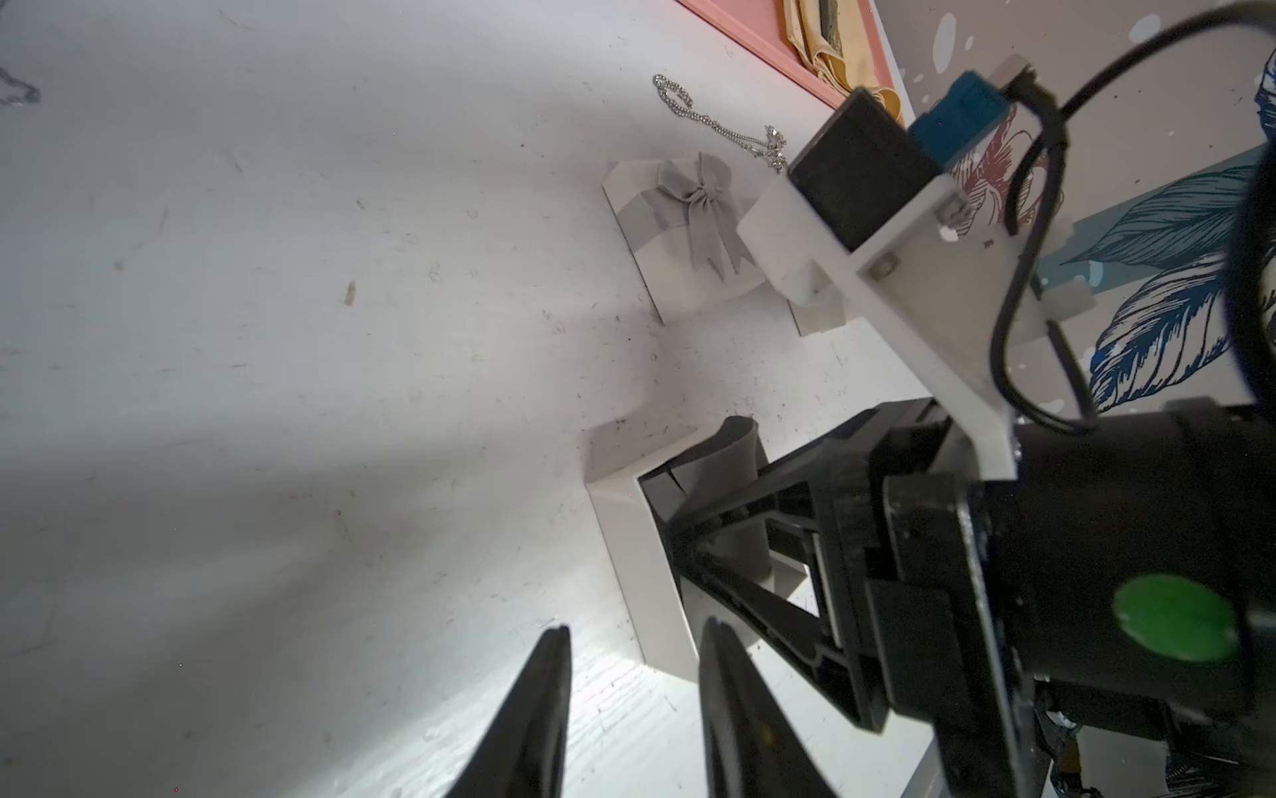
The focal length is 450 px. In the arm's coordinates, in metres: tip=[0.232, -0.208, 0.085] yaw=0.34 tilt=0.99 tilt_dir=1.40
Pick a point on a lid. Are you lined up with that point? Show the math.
Lid: at (690, 276)
Spot straight below the gripper: (506, 615)
Offset right in the picture ≈ 0.068 m
Offset up in the picture ≈ 0.137 m
Picture right, in the arm's axes = (cos(yaw), sin(yaw)) = (cos(0.34), sin(0.34)) = (0.943, 0.333)
Picture up, in the arm's axes = (-sin(yaw), cos(yaw)) = (-0.333, 0.943)
Move = offset right × picture right + offset up × picture up = 0.068 × (0.943, 0.333) + 0.137 × (-0.333, 0.943) = (0.019, 0.152) m
Goal = tip + move = (0.232, -0.208) + (0.019, 0.152) = (0.251, -0.056) m
Distance to move = √(0.019² + 0.152²) = 0.153 m
Lined up (within 0.02 m)? 0.153 ≥ 0.02, so no
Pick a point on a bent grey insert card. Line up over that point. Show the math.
Bent grey insert card: at (725, 463)
Spot straight below the gripper: (506, 615)
Offset right in the picture ≈ 0.058 m
Offset up in the picture ≈ 0.046 m
Picture right, in the arm's axes = (cos(yaw), sin(yaw)) = (cos(0.34), sin(0.34)) = (0.943, 0.333)
Picture up, in the arm's axes = (-sin(yaw), cos(yaw)) = (-0.333, 0.943)
Move = offset right × picture right + offset up × picture up = 0.058 × (0.943, 0.333) + 0.046 × (-0.333, 0.943) = (0.039, 0.063) m
Goal = tip + move = (0.232, -0.208) + (0.039, 0.063) = (0.271, -0.145) m
Distance to move = √(0.039² + 0.063²) = 0.074 m
Already lined up (within 0.02 m)? 0.074 ≥ 0.02, so no
